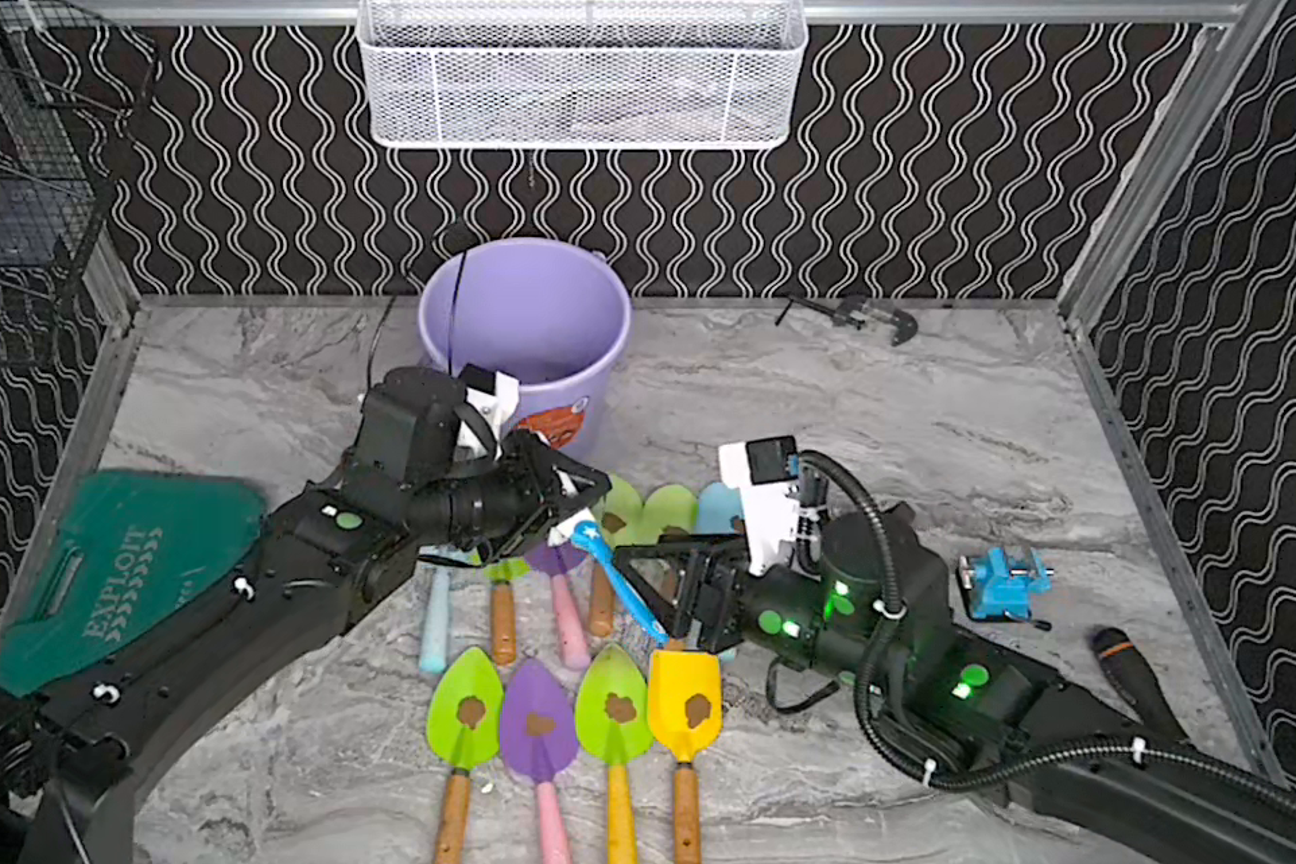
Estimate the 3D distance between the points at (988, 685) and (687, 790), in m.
0.342
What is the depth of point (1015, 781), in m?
0.550
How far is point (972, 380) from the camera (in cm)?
116.9
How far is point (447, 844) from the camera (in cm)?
81.2
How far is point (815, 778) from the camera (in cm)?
87.6
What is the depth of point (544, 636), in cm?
95.8
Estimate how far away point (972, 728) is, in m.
0.566
